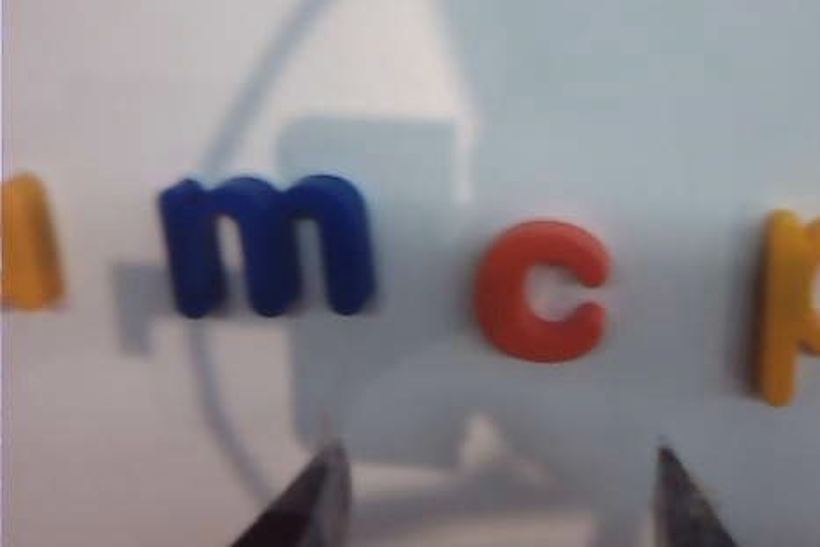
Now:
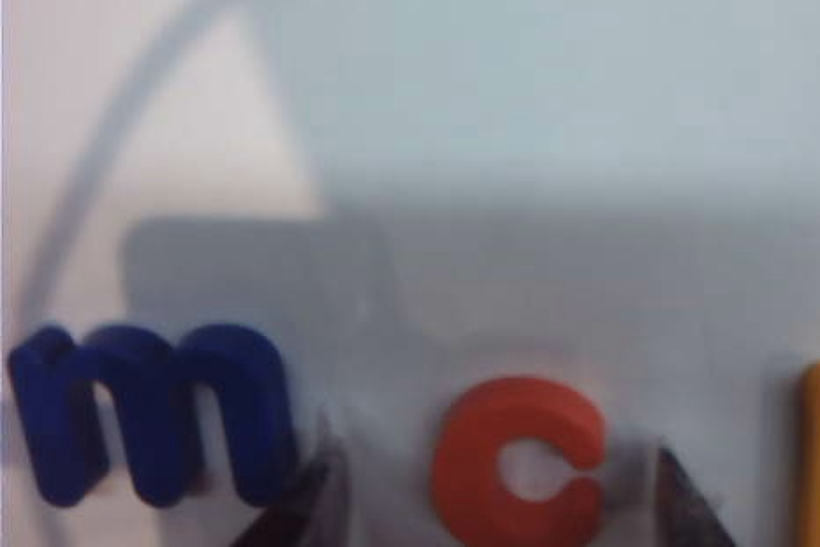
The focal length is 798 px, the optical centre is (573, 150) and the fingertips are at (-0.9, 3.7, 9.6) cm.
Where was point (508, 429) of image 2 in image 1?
[535, 252]
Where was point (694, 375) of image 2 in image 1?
[679, 218]
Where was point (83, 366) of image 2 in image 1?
[217, 202]
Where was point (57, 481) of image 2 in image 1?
[191, 294]
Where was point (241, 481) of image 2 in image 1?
[332, 295]
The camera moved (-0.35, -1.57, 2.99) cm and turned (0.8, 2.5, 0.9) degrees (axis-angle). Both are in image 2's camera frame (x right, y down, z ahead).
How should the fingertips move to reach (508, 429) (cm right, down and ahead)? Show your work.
Same point in image 1: (535, 252)
Lens distortion: small
With the camera's turn undone = (535, 252) rotated by (-0.8, -2.5, -0.9) degrees = (502, 265)
Shift in y = 265 − 429 = -164 px
Pixels from centre = 265 − 150 = 115 px
Depth = (focal length × move down − pixels from centre × move ahead) / shift = (798 × (-1.57) − 115 × 2.99) / (-164) = (-1252.86 − 343.85) / (-164) = -1596.71 / (-164) = 9.7 cm
Right of the camera = (x − centre x) × depth / focal length = (508 − 573) × 9.7 / 798 = -0.8 cm
Down from the camera = (y − centre y) × depth / focal length = (429 − 150) × 9.7 / 798 = 3.4 cm
From the fingertips = (right, down, depth) − fingertips = (-0.8, 3.4, 9.7) − (-0.9, 3.7, 9.6) = (0.1, -0.3, 0.1) cm
Would the fingertips close on that exact spot? yes
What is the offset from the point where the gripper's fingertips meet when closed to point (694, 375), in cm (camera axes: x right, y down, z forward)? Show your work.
Same point in image 1: (679, 218)
Lens distortion: small
With the camera's turn undone = (679, 218) rotated by (-0.8, -2.5, -0.9) degrees = (645, 227)
Shift in y = 227 − 375 = -148 px
Pixels from centre = 227 − 150 = 77 px
Depth = (focal length × move down − pixels from centre × move ahead) / shift = (798 × (-1.57) − 77 × 2.99) / (-148) = (-1252.86 − 230.23) / (-148) = -1483.09 / (-148) = 10.0 cm
Right of the camera = (x − centre x) × depth / focal length = (694 − 573) × 10.0 / 798 = 1.5 cm
Down from the camera = (y − centre y) × depth / focal length = (375 − 150) × 10.0 / 798 = 2.8 cm
From the fingertips = (right, down, depth) − fingertips = (1.5, 2.8, 10.0) − (-0.9, 3.7, 9.6) = (2.4, -0.9, 0.4) cm
Would the fingertips close on that exact spot? maybe
